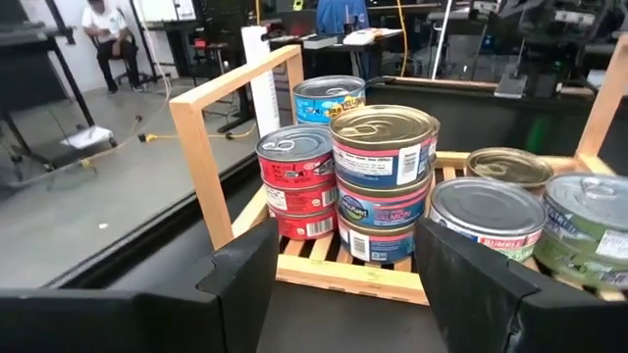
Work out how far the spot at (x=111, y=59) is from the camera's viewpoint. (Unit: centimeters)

401.8cm.

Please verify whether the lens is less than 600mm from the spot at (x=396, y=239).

Yes.

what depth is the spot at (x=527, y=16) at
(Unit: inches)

17.9in.

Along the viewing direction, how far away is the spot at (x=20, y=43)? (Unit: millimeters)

2260mm.

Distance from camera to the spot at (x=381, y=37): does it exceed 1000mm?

Yes.

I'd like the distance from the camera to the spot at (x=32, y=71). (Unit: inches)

97.8in.

